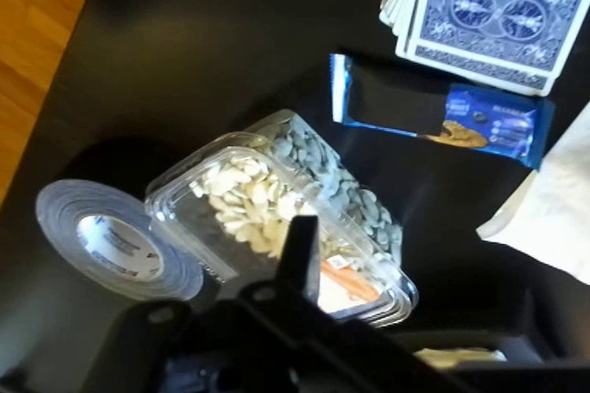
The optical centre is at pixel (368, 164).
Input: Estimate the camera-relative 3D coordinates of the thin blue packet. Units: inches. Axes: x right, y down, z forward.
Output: (0.9, -1.6, 14.4)
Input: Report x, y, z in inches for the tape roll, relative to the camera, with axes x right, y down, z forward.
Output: (-9.3, 1.8, 19.5)
